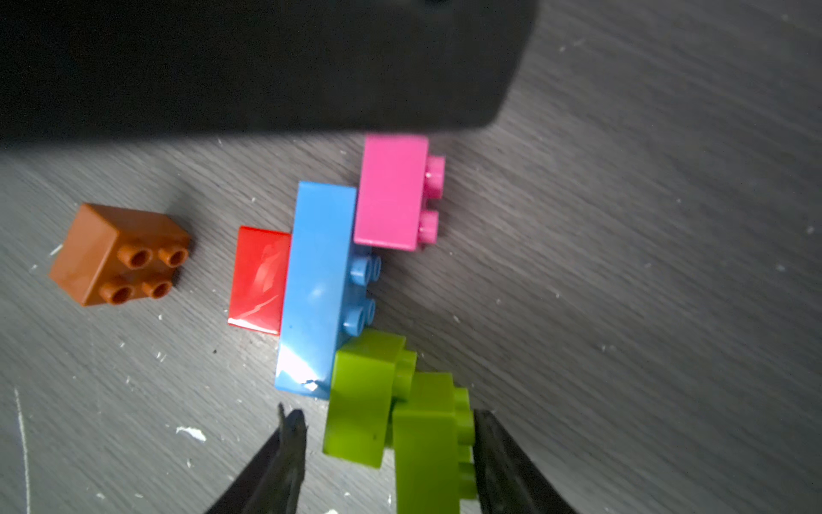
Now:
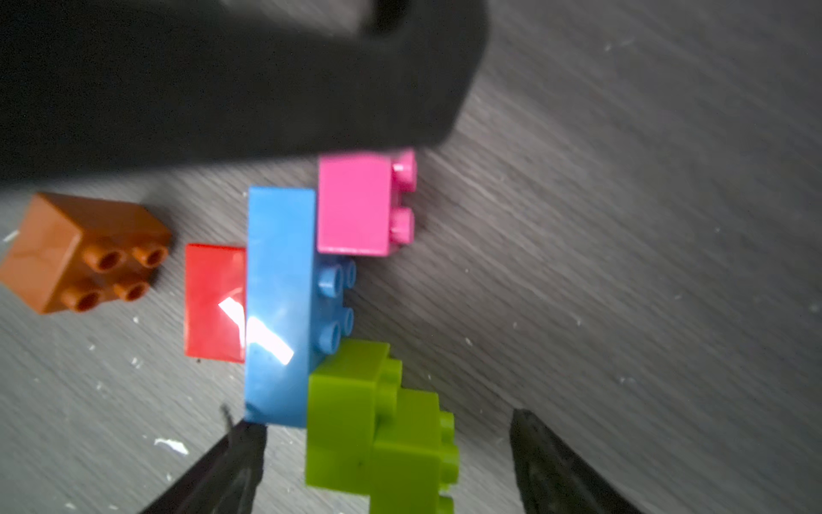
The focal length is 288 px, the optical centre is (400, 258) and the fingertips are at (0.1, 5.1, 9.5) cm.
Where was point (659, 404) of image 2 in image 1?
[640, 369]
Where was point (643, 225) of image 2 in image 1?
[609, 201]
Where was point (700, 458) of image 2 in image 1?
[686, 421]
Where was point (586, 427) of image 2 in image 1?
[573, 396]
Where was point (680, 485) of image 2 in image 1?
[669, 449]
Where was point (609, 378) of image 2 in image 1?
[591, 347]
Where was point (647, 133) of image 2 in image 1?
[604, 119]
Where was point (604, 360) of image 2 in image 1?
[585, 329]
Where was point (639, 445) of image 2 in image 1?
[625, 411]
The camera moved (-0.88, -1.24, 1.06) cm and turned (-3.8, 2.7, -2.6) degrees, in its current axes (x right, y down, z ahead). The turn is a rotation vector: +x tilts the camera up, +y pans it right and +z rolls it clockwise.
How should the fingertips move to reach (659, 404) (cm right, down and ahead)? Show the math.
Same point in image 1: (640, 369)
Lens distortion: small
Without the rotation = (640, 369) rotated by (3.8, -2.7, 2.6) degrees = (608, 354)
Parallax in x = 608 - 659 = -51 px
Pixels from centre = 608 - 400 = 208 px
Depth = (focal length × move right - pixels from centre × move ahead) / parallax = (288 × (-0.88) - 208 × 1.06) / (-51) = (-253.44 - 220.48) / (-51) = -473.92 / (-51) = 9.3 cm
Right of the camera ≈ 8.4 cm
Down from the camera ≈ 4.4 cm
From the fingertips = (right, down, depth) - fingertips = (8.4, 4.4, 9.3) - (0.1, 5.1, 9.5) = (8.3, -0.7, -0.2) cm
Between the fingers? no
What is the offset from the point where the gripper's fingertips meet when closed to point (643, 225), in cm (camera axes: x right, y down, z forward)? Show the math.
Same point in image 1: (609, 201)
Lens distortion: small
Without the rotation = (609, 201) rotated by (3.8, -2.7, 2.6) degrees = (594, 192)
Parallax in x = 594 - 643 = -49 px
Pixels from centre = 594 - 400 = 194 px
Depth = (focal length × move right - pixels from centre × move ahead) / parallax = (288 × (-0.88) - 194 × 1.06) / (-49) = (-253.44 - 205.64) / (-49) = -459.08 / (-49) = 9.4 cm
Right of the camera = (x - centre x) × depth / focal length = (643 - 400) × 9.4 / 288 = 7.9 cm
Down from the camera = (y - centre y) × depth / focal length = (225 - 258) × 9.4 / 288 = -1.1 cm
From the fingertips = (right, down, depth) - fingertips = (7.9, -1.1, 9.4) - (0.1, 5.1, 9.5) = (7.8, -6.2, -0.1) cm
Between the fingers? no
